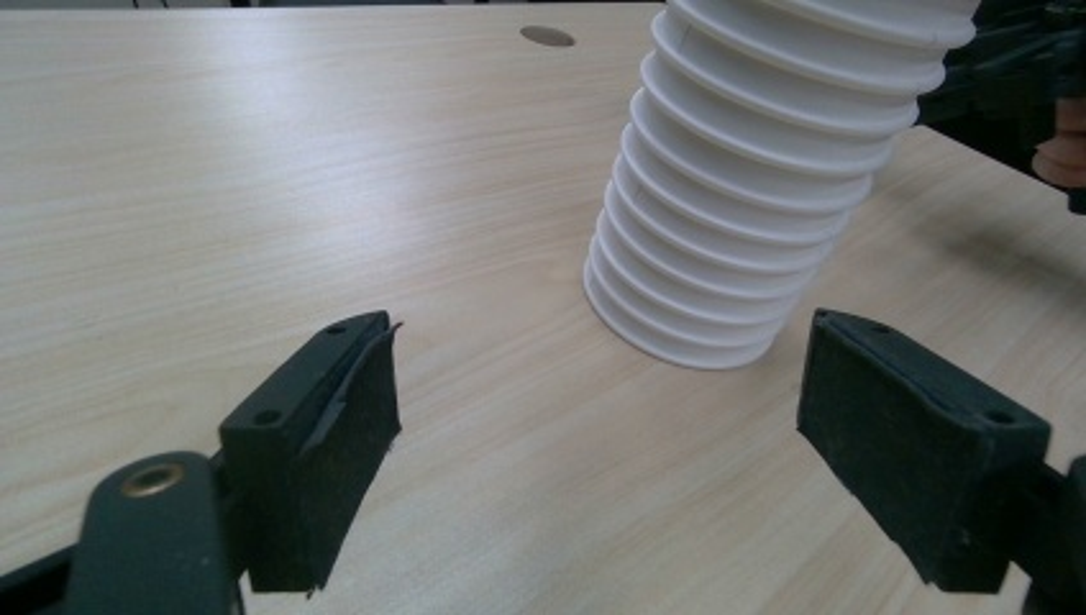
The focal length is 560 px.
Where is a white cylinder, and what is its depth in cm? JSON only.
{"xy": [785, 83], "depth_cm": 15.2}
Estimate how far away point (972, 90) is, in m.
0.295
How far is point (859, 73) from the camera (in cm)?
14.7
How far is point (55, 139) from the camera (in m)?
0.253
